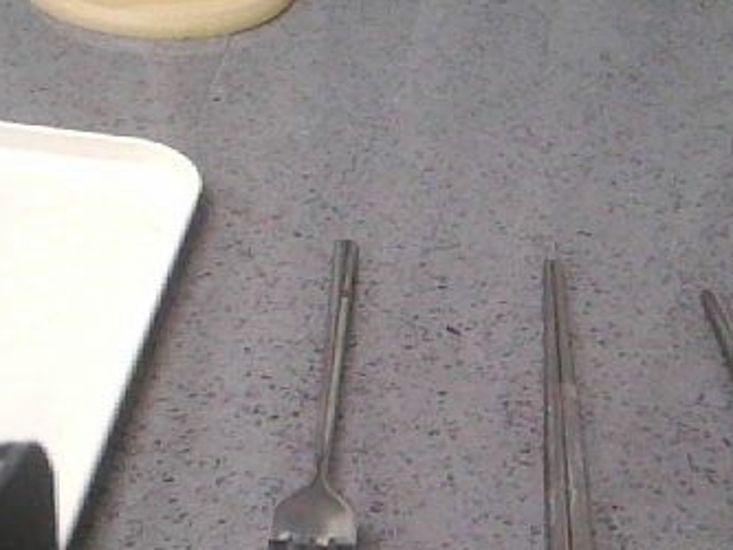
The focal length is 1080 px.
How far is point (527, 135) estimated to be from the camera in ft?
1.685

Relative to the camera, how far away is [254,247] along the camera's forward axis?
1.386ft

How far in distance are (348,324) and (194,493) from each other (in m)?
0.093

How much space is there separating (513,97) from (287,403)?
0.249 m

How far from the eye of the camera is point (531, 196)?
0.469 m

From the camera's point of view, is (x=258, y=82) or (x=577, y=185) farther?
(x=258, y=82)

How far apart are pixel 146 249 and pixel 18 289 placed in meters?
0.048

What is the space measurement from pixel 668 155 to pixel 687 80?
88 mm

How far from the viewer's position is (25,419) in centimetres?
34.1

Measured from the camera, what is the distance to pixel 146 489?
324 millimetres

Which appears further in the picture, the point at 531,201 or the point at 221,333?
the point at 531,201

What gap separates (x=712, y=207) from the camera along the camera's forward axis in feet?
1.563

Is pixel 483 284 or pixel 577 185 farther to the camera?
pixel 577 185

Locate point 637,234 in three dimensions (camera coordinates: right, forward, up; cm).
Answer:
(11.4, 45.4, 1.7)

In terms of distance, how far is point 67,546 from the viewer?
12.07 inches

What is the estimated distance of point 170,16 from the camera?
55.7cm

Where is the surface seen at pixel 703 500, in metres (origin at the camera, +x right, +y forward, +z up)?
(0.105, 0.340, -0.070)
